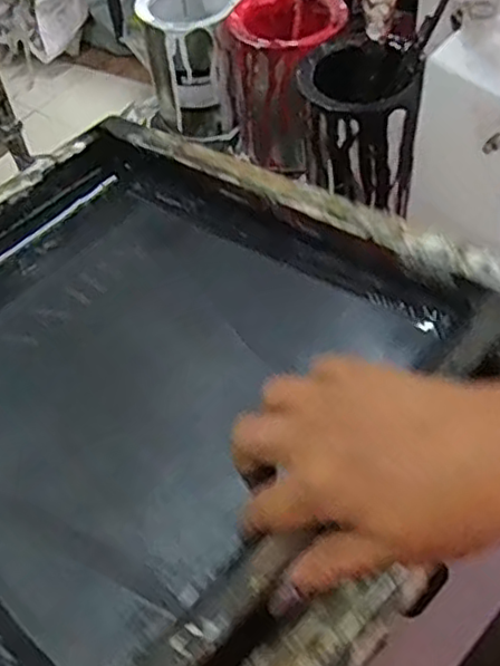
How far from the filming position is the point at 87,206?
0.764 m

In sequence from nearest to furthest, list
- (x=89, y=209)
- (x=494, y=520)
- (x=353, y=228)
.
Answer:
1. (x=494, y=520)
2. (x=353, y=228)
3. (x=89, y=209)

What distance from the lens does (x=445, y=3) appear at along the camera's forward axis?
566mm

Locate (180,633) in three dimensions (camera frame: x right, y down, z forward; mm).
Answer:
(-29, 127, 306)

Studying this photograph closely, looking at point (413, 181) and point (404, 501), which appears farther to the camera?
point (413, 181)

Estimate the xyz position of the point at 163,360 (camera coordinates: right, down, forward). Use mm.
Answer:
(-67, 21, 551)

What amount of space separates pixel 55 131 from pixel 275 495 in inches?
95.74

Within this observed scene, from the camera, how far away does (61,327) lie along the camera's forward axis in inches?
23.90

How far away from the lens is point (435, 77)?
52.3 centimetres

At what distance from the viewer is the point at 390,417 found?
1.025 feet

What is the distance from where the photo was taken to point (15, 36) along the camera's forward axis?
2.462m

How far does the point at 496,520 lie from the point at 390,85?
0.419m

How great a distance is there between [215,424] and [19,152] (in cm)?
39.8

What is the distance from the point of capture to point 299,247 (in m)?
0.597

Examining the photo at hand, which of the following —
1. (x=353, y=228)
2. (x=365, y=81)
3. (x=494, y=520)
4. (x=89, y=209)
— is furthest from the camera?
(x=89, y=209)

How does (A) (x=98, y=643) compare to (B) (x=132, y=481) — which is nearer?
(A) (x=98, y=643)

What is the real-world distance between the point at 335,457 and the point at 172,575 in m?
0.165

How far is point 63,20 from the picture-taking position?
2.443m

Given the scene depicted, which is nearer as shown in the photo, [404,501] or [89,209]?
[404,501]

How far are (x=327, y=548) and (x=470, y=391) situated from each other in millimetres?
94

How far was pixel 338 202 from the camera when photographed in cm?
56.7

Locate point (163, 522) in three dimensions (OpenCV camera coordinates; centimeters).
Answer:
(-5.4, 11.8, 44.8)

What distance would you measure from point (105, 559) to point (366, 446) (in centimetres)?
21.0
